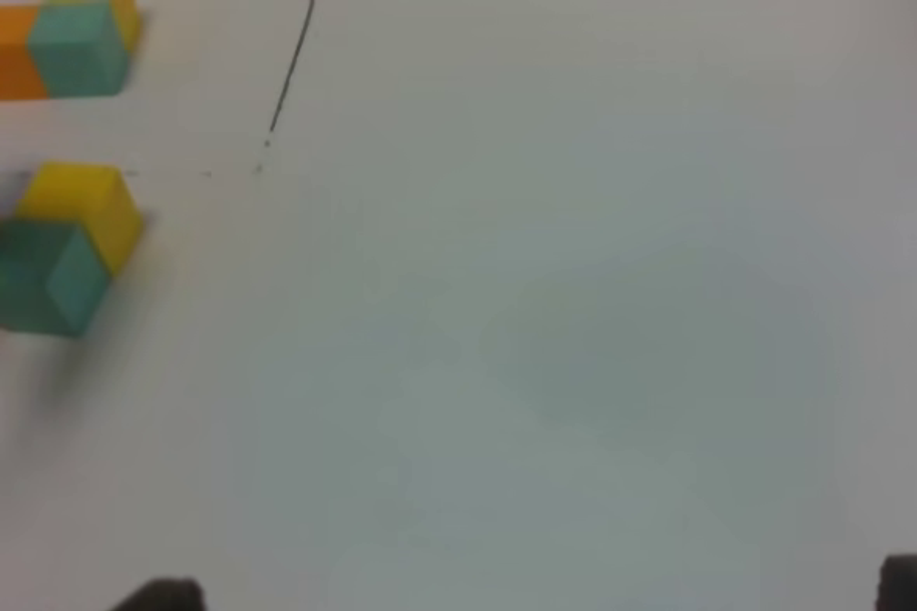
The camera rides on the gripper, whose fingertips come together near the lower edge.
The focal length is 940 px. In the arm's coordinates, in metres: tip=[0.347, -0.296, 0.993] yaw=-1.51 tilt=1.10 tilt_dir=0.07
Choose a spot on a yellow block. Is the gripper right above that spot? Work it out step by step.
Yellow block: pixel (70, 193)
Going straight down, the gripper lands: below the image
Offset right in the image ≈ -0.193 m
Offset up in the image ≈ 0.300 m
Image right, in the arm's axes = (cos(yaw), sin(yaw)) = (cos(-1.51), sin(-1.51)) = (0.061, -0.998)
Image up, in the arm's axes = (-sin(yaw), cos(yaw)) = (0.998, 0.061)
Move = offset right · image right + offset up · image up = -0.193 · (0.061, -0.998) + 0.300 · (0.998, 0.061) = (0.288, 0.211) m
New position = tip + move = (0.347, -0.296) + (0.288, 0.211) = (0.635, -0.085) m
Length of the move = √(0.288² + 0.211²) = 0.357 m
Lined up (within 0.02 m)? 0.357 ≥ 0.02, so no
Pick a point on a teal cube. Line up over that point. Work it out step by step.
Teal cube: pixel (53, 272)
Going straight down, the gripper lands: below the image
Offset right in the image ≈ -0.190 m
Offset up in the image ≈ 0.254 m
Image right, in the arm's axes = (cos(yaw), sin(yaw)) = (cos(-1.51), sin(-1.51)) = (0.061, -0.998)
Image up, in the arm's axes = (-sin(yaw), cos(yaw)) = (0.998, 0.061)
Move = offset right · image right + offset up · image up = -0.190 · (0.061, -0.998) + 0.254 · (0.998, 0.061) = (0.242, 0.205) m
New position = tip + move = (0.347, -0.296) + (0.242, 0.205) = (0.589, -0.091) m
Length of the move = √(0.242² + 0.205²) = 0.317 m
Lined up before the move (within 0.02 m)? 0.317 ≥ 0.02, so no
